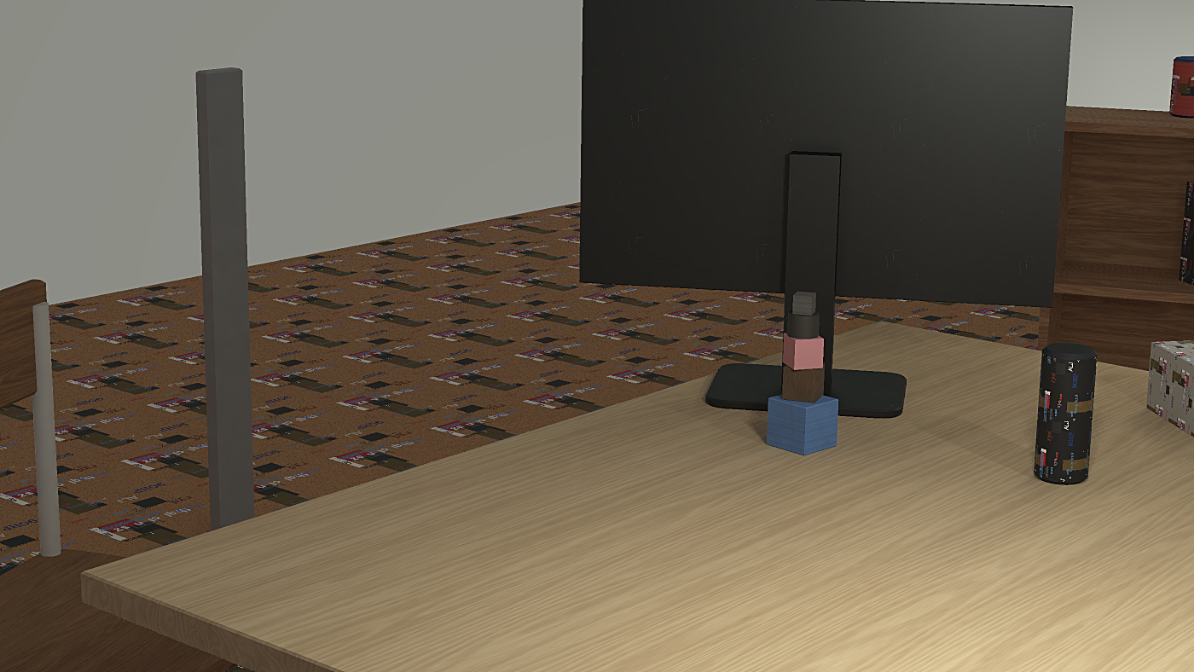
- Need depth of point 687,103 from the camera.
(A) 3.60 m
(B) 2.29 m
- (B)
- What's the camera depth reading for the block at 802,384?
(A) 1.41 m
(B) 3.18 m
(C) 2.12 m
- (C)
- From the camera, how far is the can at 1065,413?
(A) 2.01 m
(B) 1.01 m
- (A)
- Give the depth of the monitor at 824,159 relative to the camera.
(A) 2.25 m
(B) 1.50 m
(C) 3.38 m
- (A)
